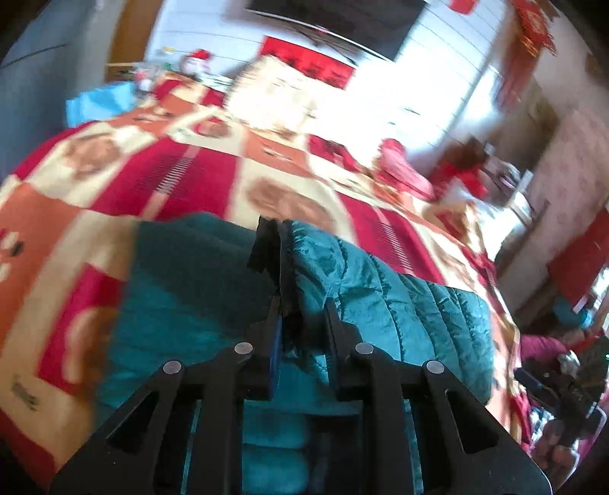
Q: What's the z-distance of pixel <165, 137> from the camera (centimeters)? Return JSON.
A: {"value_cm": 48.1}
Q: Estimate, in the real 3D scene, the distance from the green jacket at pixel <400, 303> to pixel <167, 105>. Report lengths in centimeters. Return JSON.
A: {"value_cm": 92.3}
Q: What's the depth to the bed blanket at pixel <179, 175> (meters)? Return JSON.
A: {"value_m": 0.399}
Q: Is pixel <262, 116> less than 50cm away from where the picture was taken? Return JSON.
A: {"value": false}
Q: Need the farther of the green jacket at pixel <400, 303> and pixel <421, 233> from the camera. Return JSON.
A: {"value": "pixel <421, 233>"}
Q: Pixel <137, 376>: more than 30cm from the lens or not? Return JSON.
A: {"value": false}
